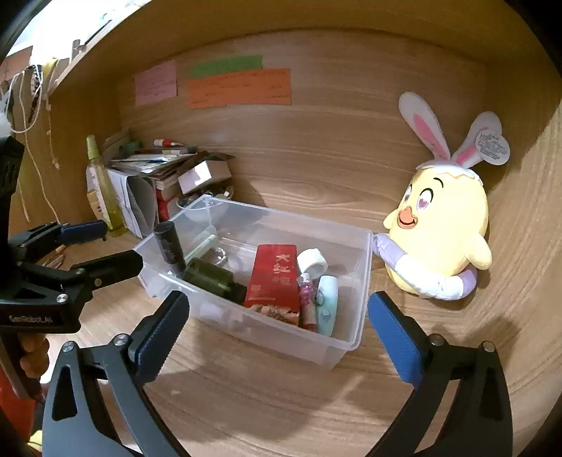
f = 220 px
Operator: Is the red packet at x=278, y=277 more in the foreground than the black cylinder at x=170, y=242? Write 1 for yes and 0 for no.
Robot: 0
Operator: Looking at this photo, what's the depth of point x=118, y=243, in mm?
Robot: 354 mm
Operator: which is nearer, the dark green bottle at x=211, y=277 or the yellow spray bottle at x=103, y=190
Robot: The dark green bottle
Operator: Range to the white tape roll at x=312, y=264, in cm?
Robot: 26.4 cm
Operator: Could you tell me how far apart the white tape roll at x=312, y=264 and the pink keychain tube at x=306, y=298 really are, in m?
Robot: 0.054 m
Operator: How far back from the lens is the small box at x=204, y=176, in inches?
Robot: 13.6 in
